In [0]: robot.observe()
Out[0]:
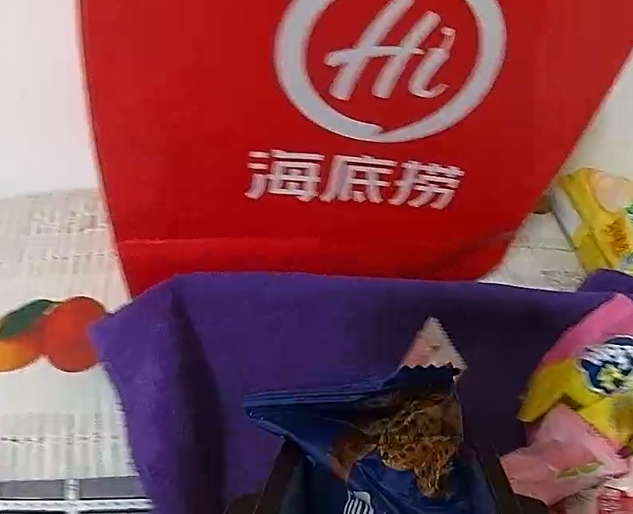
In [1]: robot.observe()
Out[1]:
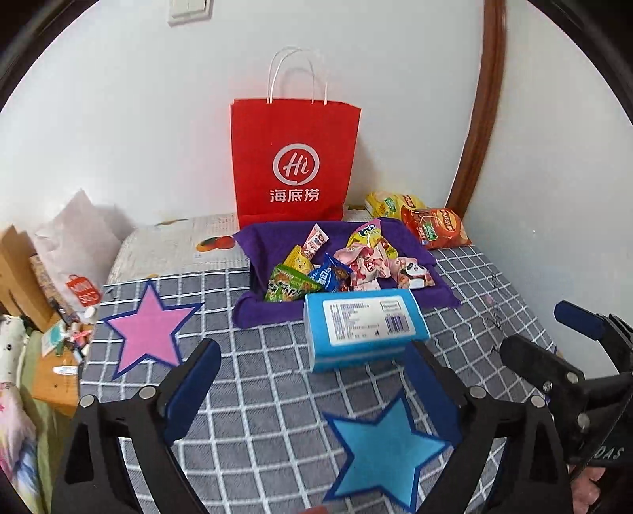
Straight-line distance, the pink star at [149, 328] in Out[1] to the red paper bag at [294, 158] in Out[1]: 37 centimeters.
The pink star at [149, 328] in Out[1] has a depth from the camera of 31 centimeters.
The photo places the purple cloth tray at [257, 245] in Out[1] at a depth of 43 centimeters.
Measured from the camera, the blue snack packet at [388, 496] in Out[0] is 10 centimeters away.
